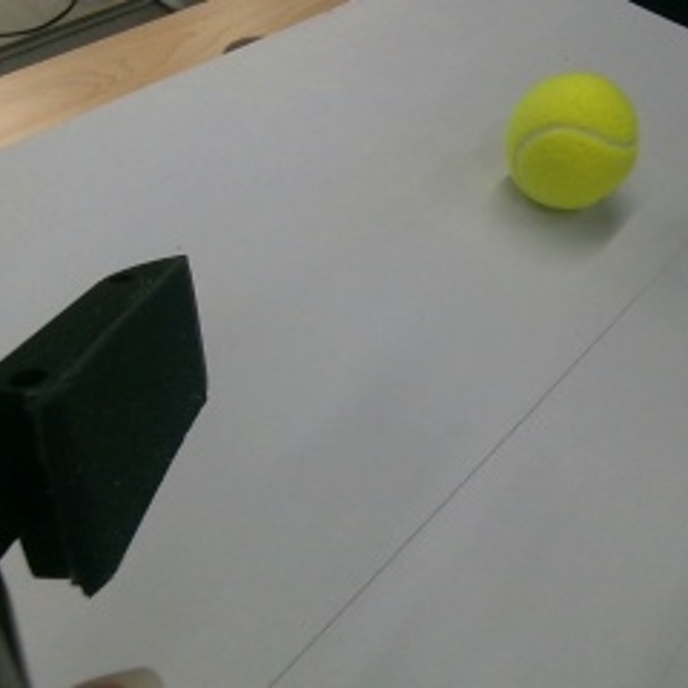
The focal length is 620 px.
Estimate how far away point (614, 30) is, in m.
0.463
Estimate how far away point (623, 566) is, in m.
0.222
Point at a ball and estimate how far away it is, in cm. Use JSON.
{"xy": [574, 139], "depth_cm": 28.7}
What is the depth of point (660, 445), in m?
0.254
